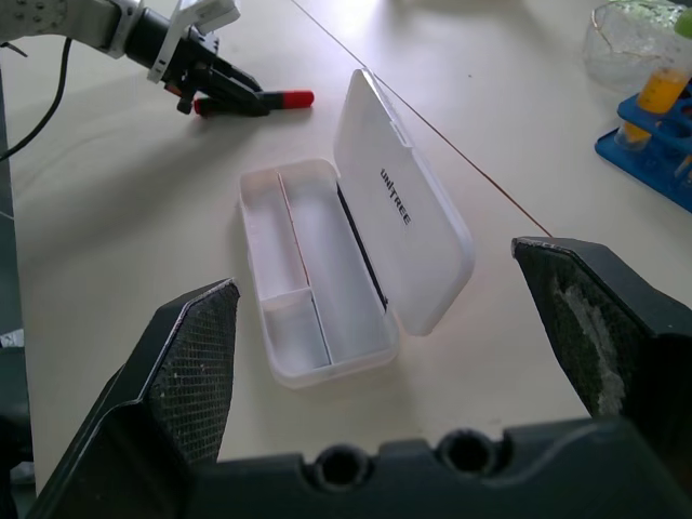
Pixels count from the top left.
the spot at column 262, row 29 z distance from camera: 544mm
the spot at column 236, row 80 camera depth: 426mm
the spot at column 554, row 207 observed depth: 389mm
